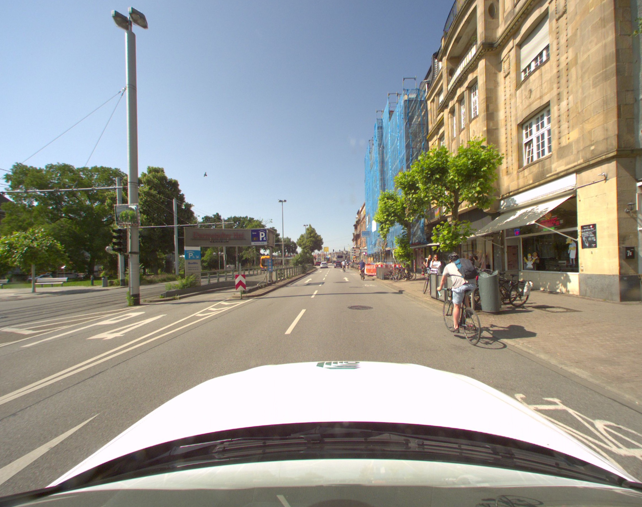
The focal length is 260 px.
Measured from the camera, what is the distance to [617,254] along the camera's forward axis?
7226 millimetres

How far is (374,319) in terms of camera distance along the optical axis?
6.95 m

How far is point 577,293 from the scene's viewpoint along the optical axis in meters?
8.54

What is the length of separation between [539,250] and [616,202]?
5.82 meters

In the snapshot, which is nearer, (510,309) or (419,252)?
(510,309)

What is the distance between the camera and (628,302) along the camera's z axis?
6781 mm

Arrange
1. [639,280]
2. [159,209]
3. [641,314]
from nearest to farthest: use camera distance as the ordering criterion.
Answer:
1. [641,314]
2. [639,280]
3. [159,209]

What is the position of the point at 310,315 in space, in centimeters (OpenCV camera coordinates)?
(-28, 178, 762)

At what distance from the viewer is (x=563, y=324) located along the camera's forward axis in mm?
5366

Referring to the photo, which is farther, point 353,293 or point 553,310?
point 353,293

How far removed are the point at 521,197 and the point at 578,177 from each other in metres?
2.61

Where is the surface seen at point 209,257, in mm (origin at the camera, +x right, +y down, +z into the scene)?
(-23671, 968, 57599)

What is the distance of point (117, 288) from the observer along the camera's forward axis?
2461cm

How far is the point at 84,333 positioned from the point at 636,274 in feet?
50.1

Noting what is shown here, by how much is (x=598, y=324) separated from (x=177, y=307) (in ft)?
42.3

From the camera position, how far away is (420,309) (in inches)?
324

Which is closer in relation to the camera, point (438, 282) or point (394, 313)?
point (394, 313)

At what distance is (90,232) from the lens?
42.6 m

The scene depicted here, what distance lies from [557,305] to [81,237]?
2208 inches

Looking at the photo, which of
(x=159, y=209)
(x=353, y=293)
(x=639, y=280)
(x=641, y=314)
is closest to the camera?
(x=641, y=314)

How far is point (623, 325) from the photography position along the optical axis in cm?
486

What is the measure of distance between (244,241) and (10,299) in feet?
53.4

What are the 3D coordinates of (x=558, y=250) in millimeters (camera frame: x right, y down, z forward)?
(11696, -153, 12387)
